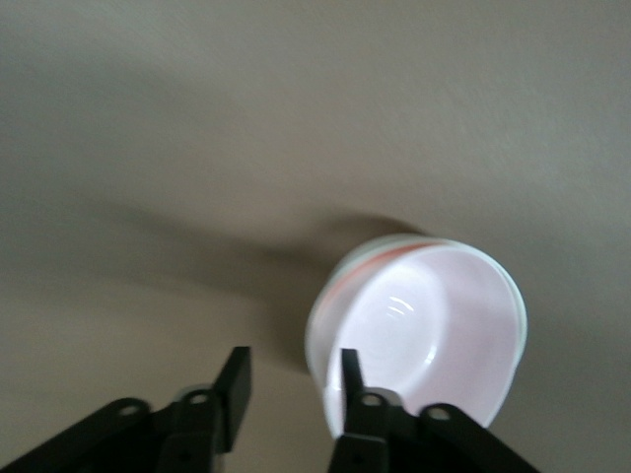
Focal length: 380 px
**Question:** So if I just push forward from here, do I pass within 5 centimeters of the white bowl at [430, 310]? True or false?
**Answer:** false

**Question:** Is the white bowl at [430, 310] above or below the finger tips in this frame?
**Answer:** above

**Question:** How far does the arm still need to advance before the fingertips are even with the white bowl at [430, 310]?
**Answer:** 0.064 meters

